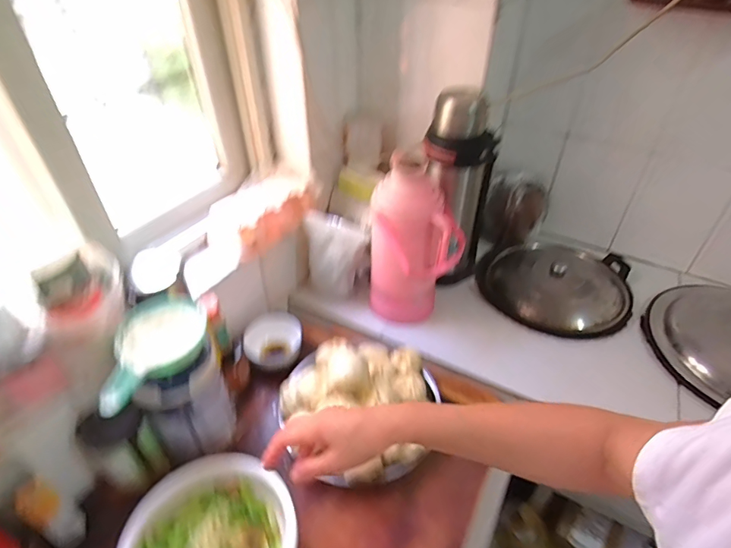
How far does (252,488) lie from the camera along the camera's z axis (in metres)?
0.679

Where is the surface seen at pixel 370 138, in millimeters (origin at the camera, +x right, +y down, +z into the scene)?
(16, -330, 1058)

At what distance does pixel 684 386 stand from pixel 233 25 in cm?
113.2

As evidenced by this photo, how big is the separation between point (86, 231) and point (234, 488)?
1.476 ft

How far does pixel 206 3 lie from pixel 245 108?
193 millimetres

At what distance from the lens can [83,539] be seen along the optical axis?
644 millimetres

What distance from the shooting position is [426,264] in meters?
0.866

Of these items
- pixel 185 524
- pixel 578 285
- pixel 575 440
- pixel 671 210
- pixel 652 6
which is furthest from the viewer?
pixel 671 210

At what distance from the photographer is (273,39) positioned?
2.715 feet

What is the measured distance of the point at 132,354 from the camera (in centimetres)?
64.5

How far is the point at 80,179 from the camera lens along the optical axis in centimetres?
66.7

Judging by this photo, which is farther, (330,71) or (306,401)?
(330,71)

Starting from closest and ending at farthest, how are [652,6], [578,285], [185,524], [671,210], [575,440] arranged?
[575,440]
[185,524]
[652,6]
[578,285]
[671,210]

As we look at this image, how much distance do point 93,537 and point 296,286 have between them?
60.0cm

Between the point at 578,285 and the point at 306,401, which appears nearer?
the point at 306,401

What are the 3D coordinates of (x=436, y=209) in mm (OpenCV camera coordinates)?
(138, -123, 819)

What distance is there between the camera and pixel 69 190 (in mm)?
653

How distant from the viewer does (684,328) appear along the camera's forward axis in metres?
0.917

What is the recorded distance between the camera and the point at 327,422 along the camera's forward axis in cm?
43.5

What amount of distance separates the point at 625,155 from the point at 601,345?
538 millimetres

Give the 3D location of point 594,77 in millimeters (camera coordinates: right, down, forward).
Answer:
(563, -480, 1031)

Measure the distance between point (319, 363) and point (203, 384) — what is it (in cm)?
21.4

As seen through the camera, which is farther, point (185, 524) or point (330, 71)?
point (330, 71)
